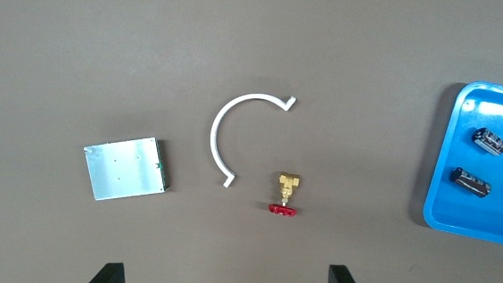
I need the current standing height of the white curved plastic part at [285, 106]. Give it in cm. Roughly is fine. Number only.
2

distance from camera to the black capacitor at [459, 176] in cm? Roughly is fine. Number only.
60

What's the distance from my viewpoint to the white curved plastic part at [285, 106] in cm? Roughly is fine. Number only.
59

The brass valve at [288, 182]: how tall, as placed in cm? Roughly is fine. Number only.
3

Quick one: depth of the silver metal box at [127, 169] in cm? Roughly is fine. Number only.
61

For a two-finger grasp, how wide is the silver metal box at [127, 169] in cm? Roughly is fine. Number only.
13

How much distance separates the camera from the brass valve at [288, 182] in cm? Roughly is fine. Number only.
61

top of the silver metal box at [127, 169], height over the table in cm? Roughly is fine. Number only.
4

